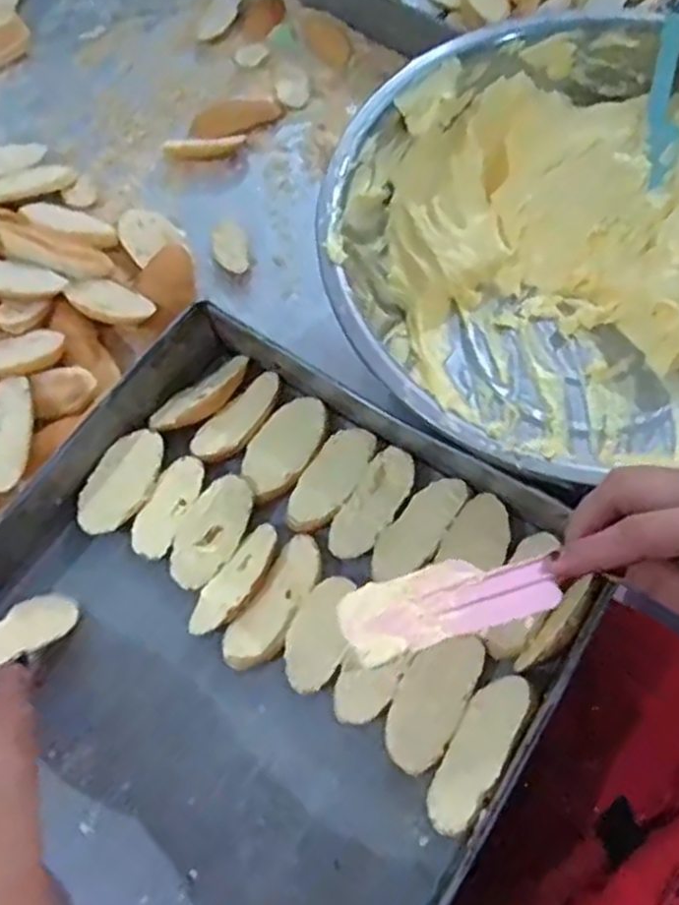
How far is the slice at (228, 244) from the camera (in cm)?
64.2
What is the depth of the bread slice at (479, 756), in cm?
45.2
